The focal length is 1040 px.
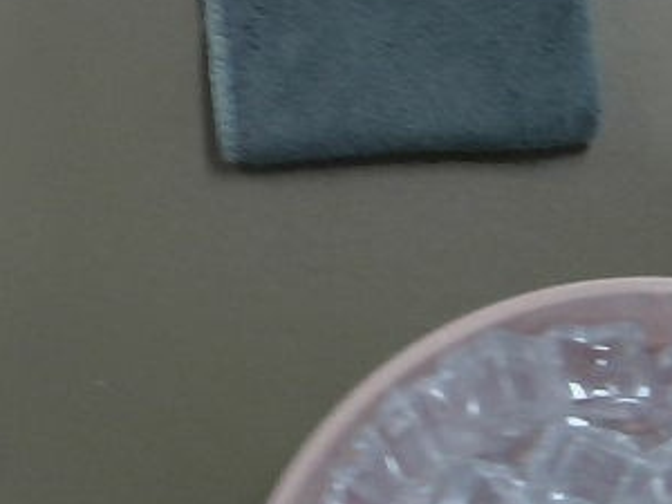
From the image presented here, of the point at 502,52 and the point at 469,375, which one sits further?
the point at 502,52

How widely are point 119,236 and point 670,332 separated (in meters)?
0.170

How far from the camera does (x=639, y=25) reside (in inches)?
13.63

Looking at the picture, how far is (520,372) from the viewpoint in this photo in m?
0.264

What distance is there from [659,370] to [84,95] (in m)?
0.197

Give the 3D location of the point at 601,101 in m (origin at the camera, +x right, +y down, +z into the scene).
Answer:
(0.086, -0.049, 0.344)

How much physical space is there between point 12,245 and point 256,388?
0.093 m

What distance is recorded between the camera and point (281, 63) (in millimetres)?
331

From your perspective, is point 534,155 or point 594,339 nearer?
point 594,339

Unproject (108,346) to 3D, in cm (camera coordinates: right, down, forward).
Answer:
(-7.4, 3.1, 33.5)

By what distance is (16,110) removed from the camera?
33.9 cm

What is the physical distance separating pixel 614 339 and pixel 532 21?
0.112m

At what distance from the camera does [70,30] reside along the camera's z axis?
34.1cm

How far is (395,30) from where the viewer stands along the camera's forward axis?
0.335 m

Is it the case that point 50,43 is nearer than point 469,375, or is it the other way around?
point 469,375

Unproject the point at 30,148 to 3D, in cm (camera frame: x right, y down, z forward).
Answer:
(-10.2, -3.4, 33.8)

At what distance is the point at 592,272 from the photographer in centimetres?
34.0

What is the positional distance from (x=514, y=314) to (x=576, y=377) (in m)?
0.045

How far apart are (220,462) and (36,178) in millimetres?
111

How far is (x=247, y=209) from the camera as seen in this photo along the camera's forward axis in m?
0.339

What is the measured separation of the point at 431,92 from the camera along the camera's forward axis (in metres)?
0.332
